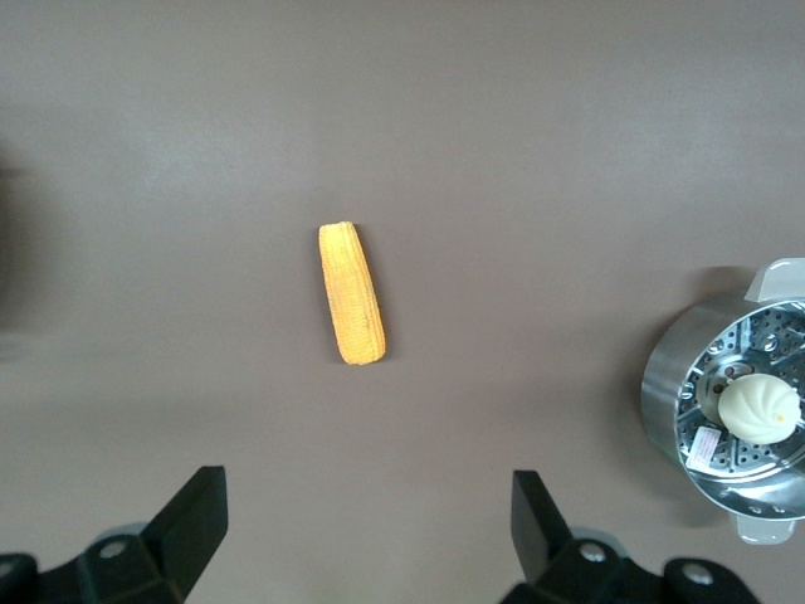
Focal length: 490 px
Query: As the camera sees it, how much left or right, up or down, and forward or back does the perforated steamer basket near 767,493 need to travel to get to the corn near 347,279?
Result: 48.7cm to the left, 24.9cm up and 6.8cm back
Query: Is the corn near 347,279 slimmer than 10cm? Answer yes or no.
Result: yes
